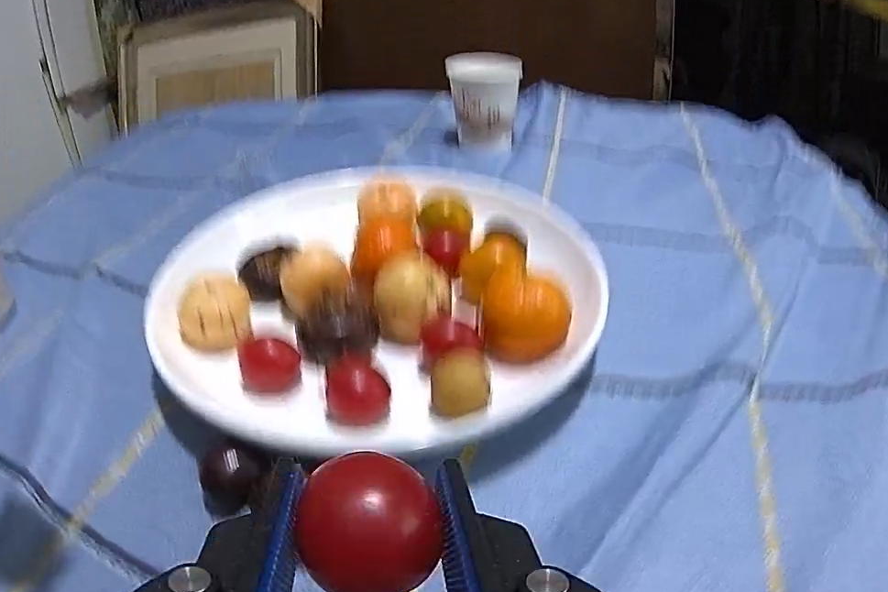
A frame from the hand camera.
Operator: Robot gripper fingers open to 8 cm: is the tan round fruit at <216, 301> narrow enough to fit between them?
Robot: yes
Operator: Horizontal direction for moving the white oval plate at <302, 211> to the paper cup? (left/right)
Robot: right
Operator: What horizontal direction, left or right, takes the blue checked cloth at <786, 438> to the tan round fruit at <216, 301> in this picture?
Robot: left
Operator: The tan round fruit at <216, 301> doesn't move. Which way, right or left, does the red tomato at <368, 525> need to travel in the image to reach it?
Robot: left
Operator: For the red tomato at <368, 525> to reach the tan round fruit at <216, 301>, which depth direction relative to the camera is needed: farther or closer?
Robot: farther
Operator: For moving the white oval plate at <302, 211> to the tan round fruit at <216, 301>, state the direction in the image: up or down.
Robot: down
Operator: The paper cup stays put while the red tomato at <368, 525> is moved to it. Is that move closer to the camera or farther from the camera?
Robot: farther
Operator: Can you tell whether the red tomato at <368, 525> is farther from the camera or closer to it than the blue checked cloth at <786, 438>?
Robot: closer
